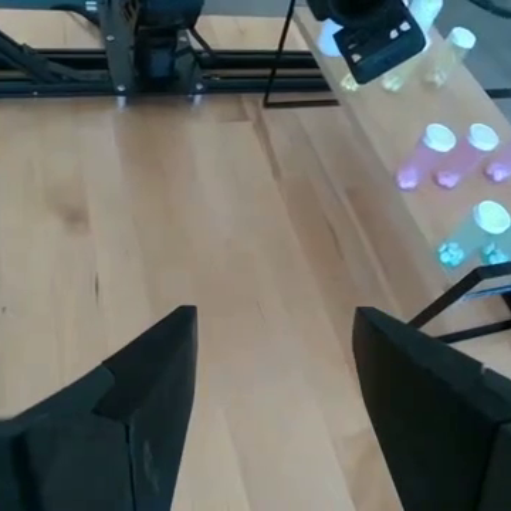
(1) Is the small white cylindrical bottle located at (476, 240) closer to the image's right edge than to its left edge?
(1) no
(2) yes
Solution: 2
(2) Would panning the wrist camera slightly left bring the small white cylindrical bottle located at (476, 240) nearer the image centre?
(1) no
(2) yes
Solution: 1
